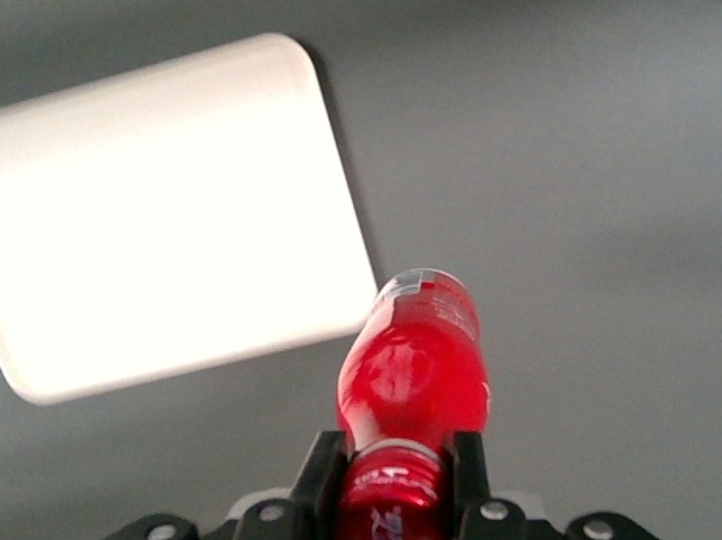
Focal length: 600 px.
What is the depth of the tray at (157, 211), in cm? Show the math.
Actual size: about 26.6 cm
Opposite edges: (106, 80), (188, 370)
Size in pixels = sqrt((188 - 106)^2 + (370 - 80)^2) = 301 px
Distance from the camera = focal length * actual size / size in pixels = 600 * 26.6 / 301 = 53.0 cm
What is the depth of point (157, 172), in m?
0.523
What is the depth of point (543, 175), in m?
0.513
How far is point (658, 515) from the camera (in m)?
0.571
